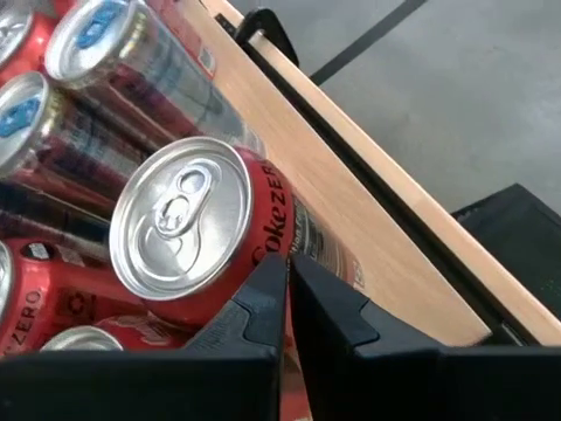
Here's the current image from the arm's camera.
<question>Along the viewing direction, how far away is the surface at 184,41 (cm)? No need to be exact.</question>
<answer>27 cm</answer>
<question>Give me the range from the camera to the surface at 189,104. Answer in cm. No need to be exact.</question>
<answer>19 cm</answer>
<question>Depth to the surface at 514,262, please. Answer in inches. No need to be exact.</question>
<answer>25 in</answer>
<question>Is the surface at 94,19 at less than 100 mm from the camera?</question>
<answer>Nope</answer>
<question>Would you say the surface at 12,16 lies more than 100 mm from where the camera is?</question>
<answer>Yep</answer>
